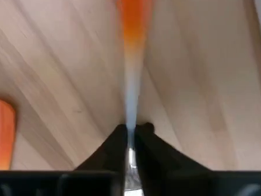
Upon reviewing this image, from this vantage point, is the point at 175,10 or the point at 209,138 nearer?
the point at 175,10

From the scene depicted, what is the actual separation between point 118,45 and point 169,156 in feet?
0.158

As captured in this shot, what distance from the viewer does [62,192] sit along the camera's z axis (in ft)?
0.114

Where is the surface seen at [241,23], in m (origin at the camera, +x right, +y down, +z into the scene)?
(0.045, -0.030, 0.080)

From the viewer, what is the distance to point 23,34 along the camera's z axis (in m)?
0.077

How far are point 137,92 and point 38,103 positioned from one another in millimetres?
47

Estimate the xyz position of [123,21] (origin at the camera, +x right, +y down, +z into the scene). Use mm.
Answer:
(-3, -31, 76)

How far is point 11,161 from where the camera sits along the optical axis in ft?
0.320

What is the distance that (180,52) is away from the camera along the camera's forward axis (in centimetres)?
8.2

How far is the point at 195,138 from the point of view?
0.101 meters

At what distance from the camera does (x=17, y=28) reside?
0.251 ft

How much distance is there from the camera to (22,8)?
0.074 metres

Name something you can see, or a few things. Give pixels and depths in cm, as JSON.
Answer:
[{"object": "orange handle", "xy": [133, 16], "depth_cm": 7.6}]

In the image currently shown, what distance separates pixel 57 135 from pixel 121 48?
0.054 m

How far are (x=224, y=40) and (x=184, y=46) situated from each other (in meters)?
0.017

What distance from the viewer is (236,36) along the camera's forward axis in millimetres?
82
